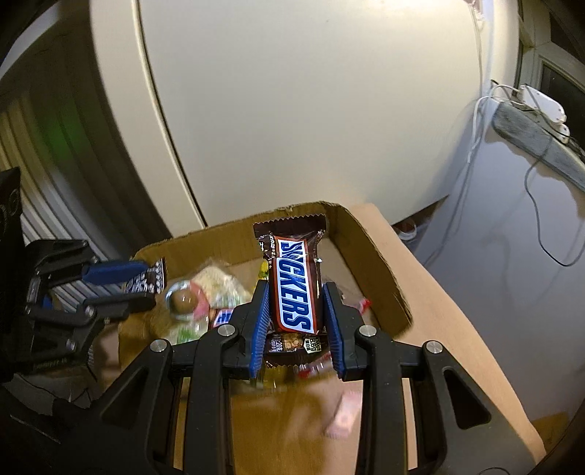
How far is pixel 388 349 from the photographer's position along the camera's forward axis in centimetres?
6.6

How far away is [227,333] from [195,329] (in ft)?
0.426

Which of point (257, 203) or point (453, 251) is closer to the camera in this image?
point (257, 203)

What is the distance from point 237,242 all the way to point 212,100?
15.8 cm

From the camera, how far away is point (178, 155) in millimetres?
187

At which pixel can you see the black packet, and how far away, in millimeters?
(152, 280), 131 millimeters

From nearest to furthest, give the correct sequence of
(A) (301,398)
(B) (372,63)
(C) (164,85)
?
(C) (164,85)
(A) (301,398)
(B) (372,63)

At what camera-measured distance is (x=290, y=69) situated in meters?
0.178

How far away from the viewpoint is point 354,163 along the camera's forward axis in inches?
12.03

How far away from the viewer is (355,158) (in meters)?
0.299

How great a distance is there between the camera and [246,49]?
0.147m

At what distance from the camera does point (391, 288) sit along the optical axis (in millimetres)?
183

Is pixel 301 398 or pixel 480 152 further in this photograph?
pixel 480 152

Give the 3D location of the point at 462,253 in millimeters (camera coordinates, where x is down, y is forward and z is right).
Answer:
(72, 563, 533)

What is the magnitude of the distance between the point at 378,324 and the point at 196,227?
0.748 feet

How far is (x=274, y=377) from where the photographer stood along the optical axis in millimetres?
172

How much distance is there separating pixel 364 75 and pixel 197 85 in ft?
0.615

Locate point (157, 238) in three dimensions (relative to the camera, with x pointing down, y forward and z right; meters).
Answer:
(0.015, 0.375, -0.263)
